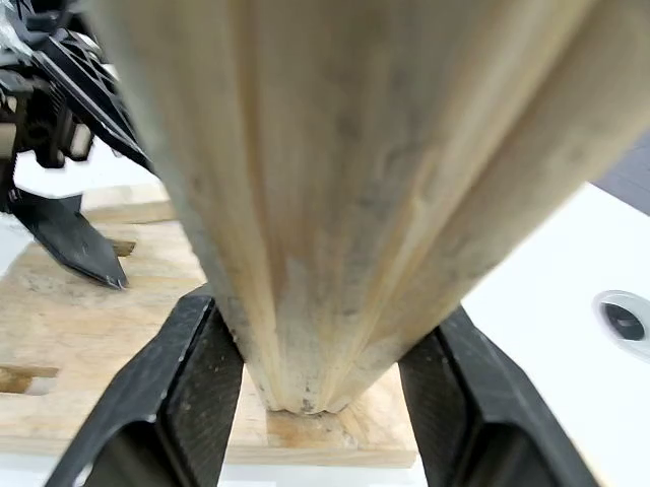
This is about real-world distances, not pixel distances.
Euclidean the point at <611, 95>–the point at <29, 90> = 7.2 inches
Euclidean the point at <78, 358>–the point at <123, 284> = 1.7 inches
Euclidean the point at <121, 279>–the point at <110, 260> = 0.6 inches
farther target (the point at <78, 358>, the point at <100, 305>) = the point at <100, 305>
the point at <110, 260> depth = 6.9 inches
